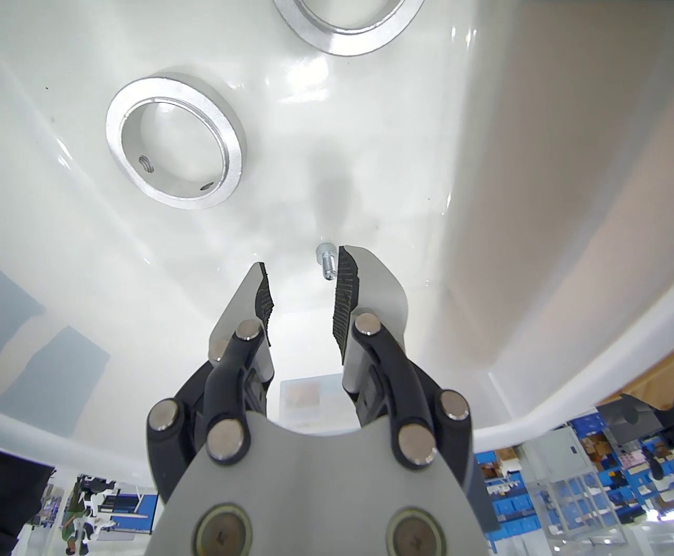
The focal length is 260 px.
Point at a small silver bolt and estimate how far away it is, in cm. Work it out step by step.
Pixel: (326, 251)
Endpoints: (326, 242), (326, 279)
Apparent span = 279 - 242 = 37 px
Actual span ~ 2.2 cm
Depth = focal length * actual span / apparent span = 260 * 2.2 / 37 = 15.5 cm
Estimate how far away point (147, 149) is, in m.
0.106
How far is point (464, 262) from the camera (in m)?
0.142
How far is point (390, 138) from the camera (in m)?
0.112
